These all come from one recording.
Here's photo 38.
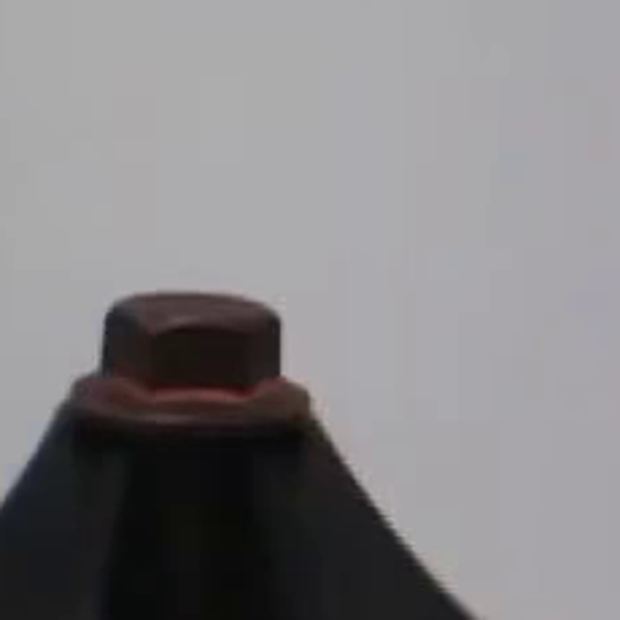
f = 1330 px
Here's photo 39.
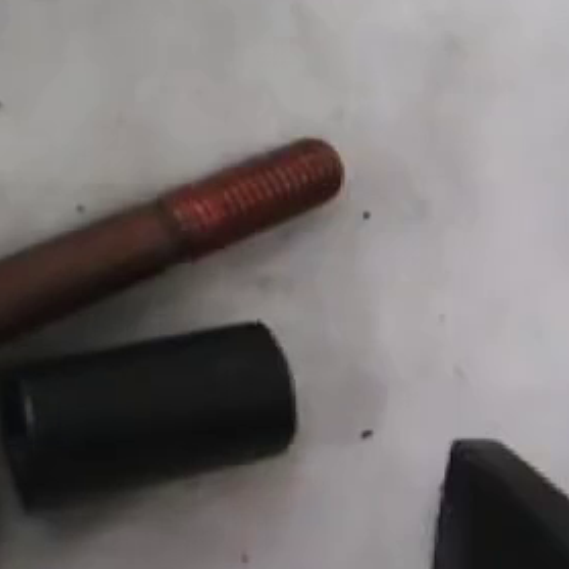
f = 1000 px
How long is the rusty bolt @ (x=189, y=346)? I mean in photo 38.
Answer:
1.5 cm
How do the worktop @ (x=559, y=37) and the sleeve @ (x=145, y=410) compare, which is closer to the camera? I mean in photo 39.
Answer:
the sleeve
